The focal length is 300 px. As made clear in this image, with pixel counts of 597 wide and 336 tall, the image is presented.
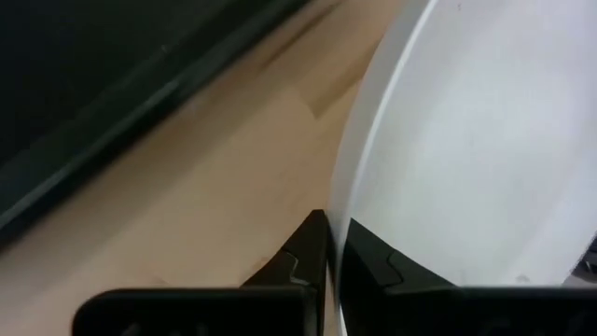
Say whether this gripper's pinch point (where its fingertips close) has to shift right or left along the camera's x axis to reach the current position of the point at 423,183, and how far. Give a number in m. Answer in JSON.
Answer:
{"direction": "right", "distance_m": 0.044}

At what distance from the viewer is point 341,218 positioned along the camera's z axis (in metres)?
0.09

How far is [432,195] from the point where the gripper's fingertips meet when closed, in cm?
5.8

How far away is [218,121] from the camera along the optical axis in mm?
180

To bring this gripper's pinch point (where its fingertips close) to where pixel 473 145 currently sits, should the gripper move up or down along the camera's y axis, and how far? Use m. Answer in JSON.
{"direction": "up", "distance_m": 0.031}

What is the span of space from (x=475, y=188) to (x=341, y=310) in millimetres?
102

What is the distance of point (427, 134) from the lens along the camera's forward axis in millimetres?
126

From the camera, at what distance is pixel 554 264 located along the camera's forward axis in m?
0.19

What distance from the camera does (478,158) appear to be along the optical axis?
0.14 meters

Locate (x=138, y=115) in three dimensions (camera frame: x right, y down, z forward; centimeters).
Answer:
(-7.9, -2.7, 14.6)

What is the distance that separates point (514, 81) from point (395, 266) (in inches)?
4.82

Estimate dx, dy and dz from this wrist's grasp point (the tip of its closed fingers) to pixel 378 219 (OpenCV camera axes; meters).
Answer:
(0.022, 0.001, 0.015)

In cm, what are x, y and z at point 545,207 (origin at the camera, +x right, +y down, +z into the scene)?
(14.5, 2.1, 17.7)

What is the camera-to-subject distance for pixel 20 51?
130mm

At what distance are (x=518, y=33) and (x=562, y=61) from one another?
0.127ft

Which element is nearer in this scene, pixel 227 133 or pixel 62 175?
pixel 62 175

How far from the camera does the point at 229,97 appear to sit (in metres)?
0.18

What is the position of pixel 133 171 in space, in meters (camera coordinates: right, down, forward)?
(-0.091, 0.000, 0.163)

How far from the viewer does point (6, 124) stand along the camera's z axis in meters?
0.13

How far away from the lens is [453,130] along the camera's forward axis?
13.2 centimetres

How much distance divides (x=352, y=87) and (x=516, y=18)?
4.38 inches

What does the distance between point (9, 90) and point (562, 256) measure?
31.2 cm

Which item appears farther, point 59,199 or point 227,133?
point 227,133

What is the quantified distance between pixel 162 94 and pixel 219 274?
118mm

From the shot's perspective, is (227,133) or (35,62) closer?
(35,62)
